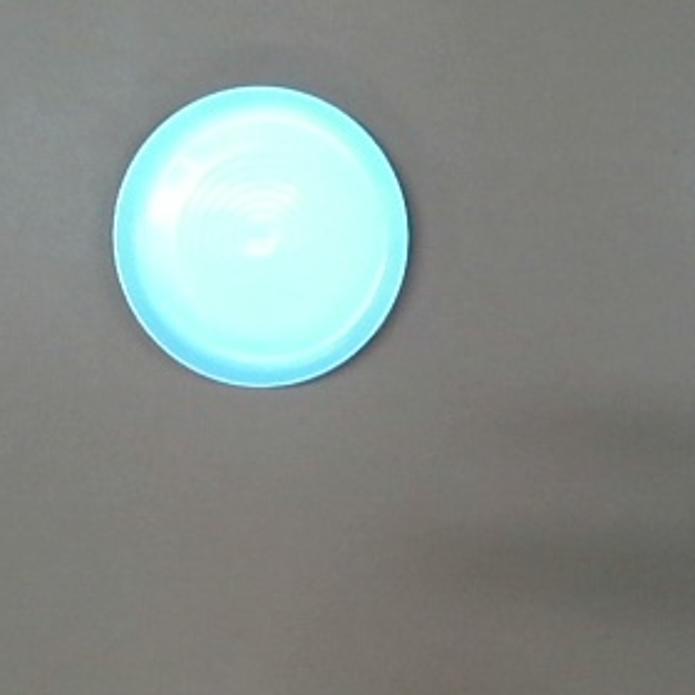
> Can you tell whether the blue plate is broader than 0.4 metres? Write 1 for yes and 0 for no.
0
